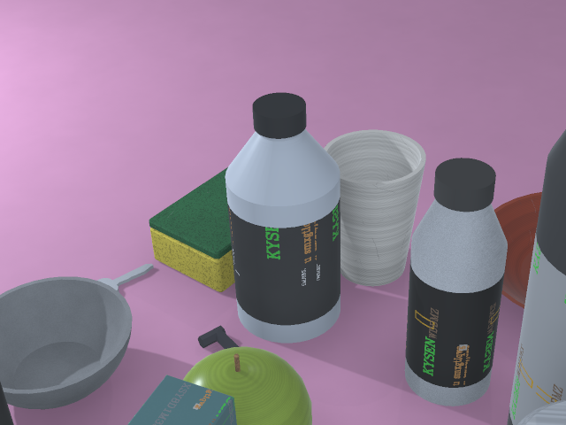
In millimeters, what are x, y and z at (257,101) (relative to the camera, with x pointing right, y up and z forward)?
(-14, 63, 505)

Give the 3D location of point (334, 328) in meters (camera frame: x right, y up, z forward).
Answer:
(0.033, -0.073, 0.568)

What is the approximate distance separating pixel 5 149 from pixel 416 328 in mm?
432

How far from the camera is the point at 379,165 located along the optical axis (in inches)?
23.75

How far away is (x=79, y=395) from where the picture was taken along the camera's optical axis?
0.498 m

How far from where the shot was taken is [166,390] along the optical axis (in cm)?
39.9

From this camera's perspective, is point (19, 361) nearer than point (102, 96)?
Yes

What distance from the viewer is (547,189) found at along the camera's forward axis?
0.368 m

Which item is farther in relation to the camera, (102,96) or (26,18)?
(26,18)

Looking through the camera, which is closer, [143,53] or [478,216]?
[478,216]

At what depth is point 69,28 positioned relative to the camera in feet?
3.195

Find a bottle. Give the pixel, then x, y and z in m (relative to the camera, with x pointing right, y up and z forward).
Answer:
[455, 287], at (0.089, -0.038, 0.461)

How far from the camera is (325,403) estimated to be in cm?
51.7

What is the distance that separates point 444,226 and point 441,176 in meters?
0.025

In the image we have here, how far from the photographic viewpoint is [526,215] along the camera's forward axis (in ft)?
2.067

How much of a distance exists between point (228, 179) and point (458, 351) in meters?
0.162

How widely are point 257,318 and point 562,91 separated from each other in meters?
0.411

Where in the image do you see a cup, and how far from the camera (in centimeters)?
[377, 204], 55.2 centimeters

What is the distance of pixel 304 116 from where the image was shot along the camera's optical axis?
49.8cm
